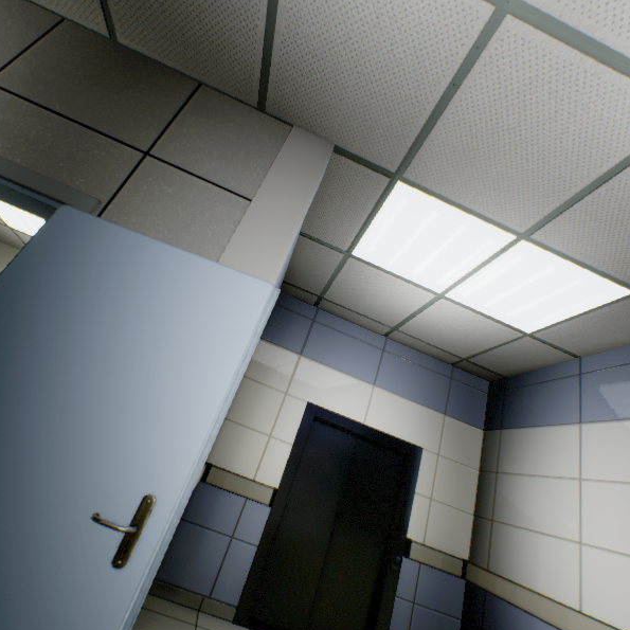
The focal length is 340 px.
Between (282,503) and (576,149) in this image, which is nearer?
(576,149)

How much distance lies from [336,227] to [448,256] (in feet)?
3.21

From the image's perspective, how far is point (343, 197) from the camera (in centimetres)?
266

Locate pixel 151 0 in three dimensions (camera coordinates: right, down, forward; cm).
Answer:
(-90, -173, 189)

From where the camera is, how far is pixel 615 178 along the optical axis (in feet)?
6.29

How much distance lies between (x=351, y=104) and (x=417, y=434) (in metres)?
3.58

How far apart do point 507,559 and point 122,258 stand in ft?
13.8

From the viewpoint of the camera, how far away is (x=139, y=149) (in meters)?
1.93

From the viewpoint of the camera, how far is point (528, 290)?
2.89 meters

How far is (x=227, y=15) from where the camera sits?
1.83 m

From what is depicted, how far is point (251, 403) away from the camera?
3.78 meters

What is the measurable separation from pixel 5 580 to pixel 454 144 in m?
2.76

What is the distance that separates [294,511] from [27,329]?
3.18 m

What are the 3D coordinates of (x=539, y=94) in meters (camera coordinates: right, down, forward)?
(1.10, -1.08, 1.70)

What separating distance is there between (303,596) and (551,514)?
2487 mm

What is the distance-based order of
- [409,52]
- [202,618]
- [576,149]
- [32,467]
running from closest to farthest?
[32,467], [409,52], [576,149], [202,618]

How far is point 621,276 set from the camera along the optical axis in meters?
2.47

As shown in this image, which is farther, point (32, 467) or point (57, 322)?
point (57, 322)

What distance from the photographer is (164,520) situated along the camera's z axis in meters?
1.17

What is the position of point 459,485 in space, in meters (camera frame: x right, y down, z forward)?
(1.71, 2.03, 4.03)

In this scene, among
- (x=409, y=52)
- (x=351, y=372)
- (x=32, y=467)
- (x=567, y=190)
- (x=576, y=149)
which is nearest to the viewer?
(x=32, y=467)

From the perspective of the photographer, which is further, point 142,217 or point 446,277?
point 446,277

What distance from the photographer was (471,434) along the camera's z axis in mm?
4310
